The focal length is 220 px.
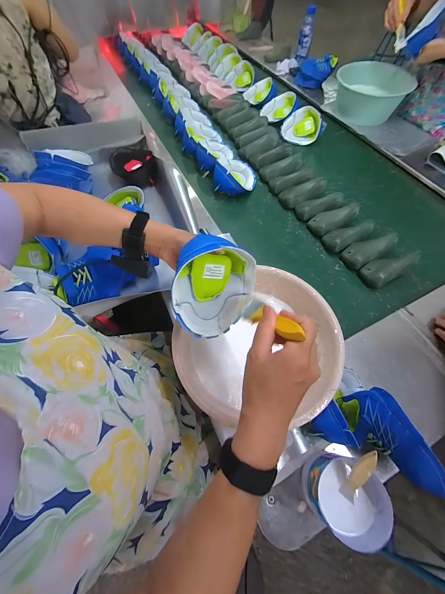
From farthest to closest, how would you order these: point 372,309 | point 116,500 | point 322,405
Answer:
point 372,309 → point 322,405 → point 116,500

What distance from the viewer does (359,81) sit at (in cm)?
105.9

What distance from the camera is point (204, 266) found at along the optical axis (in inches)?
13.66

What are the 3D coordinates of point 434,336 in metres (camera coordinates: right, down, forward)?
(0.521, 0.098, 0.552)

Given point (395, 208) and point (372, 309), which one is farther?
point (395, 208)

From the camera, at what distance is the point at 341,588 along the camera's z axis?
87.4 centimetres

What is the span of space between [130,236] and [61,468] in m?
0.304

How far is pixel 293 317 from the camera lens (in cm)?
24.8

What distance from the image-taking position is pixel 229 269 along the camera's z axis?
0.367 m

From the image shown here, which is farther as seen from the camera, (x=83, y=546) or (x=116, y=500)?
(x=116, y=500)

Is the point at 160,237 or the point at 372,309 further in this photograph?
the point at 372,309

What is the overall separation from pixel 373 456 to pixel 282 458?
0.526 ft

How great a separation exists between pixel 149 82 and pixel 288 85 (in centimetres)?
73.0

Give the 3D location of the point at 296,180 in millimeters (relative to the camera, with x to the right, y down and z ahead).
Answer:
(263, -414, 801)

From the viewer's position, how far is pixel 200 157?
0.843 metres

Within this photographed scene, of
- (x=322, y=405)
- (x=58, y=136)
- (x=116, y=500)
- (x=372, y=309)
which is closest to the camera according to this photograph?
(x=116, y=500)

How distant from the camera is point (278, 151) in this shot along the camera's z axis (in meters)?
0.854

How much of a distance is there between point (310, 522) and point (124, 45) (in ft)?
7.479

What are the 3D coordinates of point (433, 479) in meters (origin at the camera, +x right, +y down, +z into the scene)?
(0.306, 0.264, 0.326)

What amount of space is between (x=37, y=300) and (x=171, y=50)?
1.797 meters

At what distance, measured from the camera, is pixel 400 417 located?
1.156ft

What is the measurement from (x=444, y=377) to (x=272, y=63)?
1750 millimetres

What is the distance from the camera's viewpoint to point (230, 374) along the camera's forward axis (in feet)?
1.508
